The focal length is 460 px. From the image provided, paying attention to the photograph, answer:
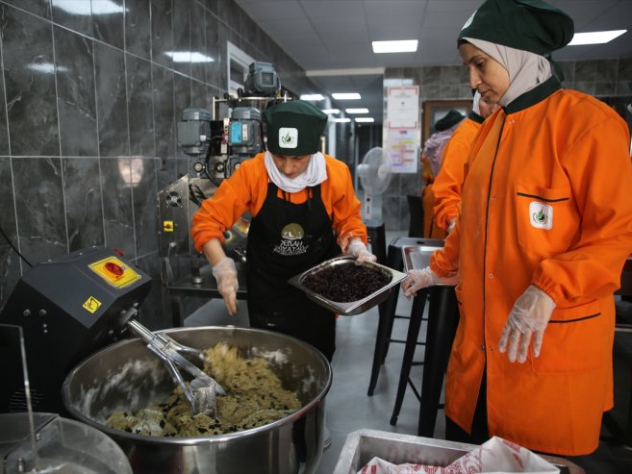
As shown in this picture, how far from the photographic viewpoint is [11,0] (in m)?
2.09

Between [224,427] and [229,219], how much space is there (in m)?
0.89

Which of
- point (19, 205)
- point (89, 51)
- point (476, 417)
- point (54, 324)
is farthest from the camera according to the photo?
point (89, 51)

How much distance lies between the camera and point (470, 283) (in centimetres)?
134

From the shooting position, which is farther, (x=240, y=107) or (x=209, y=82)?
(x=209, y=82)

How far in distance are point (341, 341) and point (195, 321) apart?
1337 millimetres

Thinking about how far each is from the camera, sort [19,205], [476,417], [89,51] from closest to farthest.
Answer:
[476,417] < [19,205] < [89,51]

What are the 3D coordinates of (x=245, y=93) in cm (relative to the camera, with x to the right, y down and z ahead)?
(-59, -119, 378)

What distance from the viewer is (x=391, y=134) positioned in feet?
27.2

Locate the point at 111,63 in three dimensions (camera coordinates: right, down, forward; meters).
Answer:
(-1.32, -1.12, 2.90)

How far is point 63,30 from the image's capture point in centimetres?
246

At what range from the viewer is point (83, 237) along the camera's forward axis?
2.70 metres

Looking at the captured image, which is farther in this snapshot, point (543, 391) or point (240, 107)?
point (240, 107)

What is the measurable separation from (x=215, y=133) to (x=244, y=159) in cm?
30

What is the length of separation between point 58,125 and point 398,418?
8.14 ft

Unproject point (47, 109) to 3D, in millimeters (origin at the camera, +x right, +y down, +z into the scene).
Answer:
(-1415, -675, 2363)

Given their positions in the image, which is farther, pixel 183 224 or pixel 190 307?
pixel 190 307

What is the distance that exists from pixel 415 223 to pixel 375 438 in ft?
17.0

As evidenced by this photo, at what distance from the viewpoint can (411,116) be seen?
8.26 m

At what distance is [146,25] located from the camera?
10.8ft

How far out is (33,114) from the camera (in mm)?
2268

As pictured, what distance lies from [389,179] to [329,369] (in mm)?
6289

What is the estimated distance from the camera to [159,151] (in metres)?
3.53
